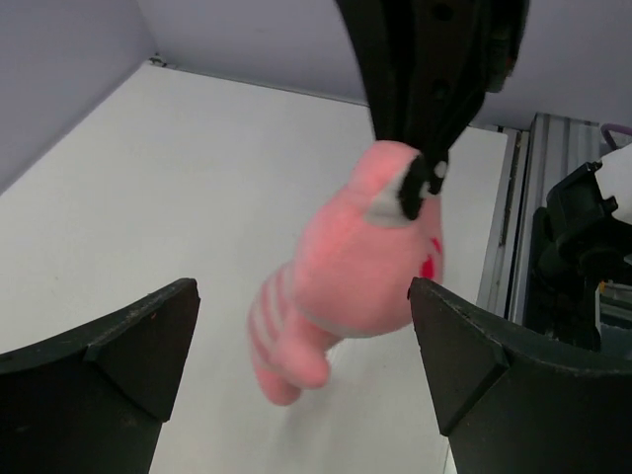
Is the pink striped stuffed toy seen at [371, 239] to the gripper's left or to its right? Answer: right
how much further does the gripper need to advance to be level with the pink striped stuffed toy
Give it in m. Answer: roughly 0.029 m
